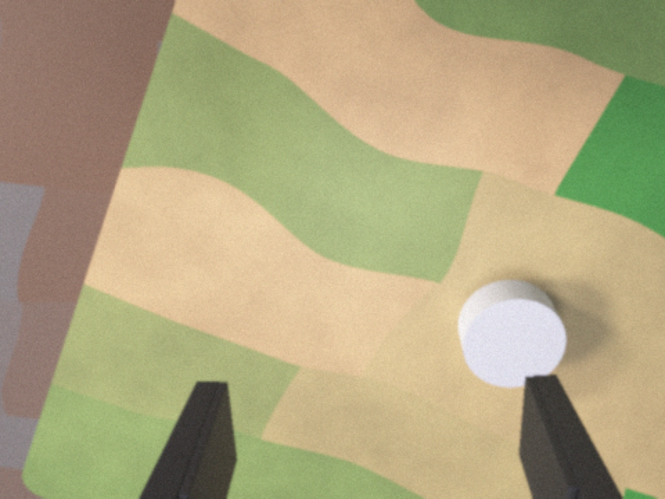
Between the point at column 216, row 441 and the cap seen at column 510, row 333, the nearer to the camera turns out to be the point at column 216, row 441.
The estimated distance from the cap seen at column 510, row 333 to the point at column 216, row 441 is 5.4 inches.
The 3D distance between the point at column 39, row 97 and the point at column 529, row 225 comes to 7.2 inches.
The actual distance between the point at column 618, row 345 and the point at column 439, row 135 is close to 4.6 inches.
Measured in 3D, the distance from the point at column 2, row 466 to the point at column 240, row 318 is 5.5 inches.
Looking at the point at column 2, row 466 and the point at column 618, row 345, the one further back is the point at column 2, row 466.
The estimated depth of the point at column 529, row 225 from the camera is 9.8 inches.
